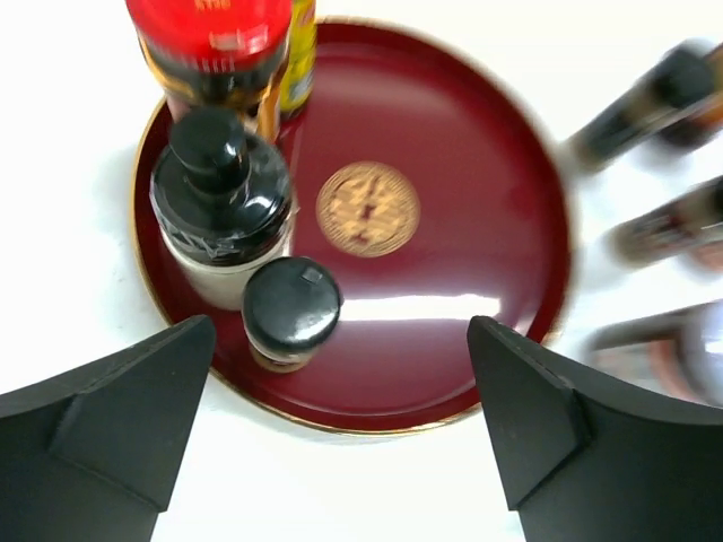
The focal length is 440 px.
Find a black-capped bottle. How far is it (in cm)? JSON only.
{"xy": [292, 296], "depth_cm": 17.9}
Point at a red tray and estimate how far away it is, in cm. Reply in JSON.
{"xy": [463, 237], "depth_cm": 32.2}
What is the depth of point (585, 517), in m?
0.08
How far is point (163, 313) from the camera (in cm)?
24.5
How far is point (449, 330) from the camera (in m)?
0.30
